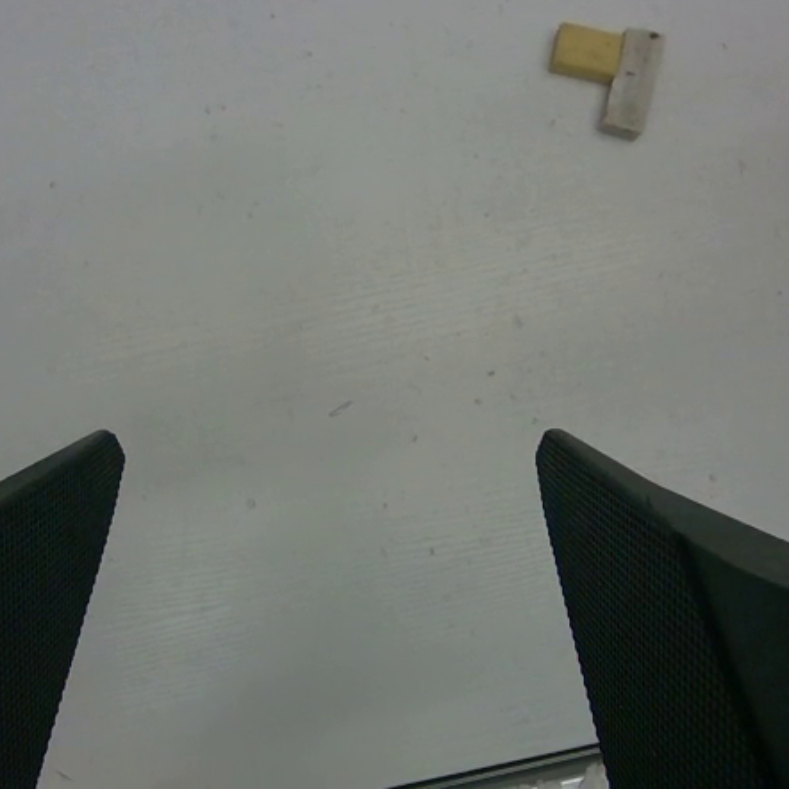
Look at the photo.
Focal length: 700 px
Is the tiny tan block at x=588, y=52 less than 200 mm from the gripper's fingertips? (yes/no) No.
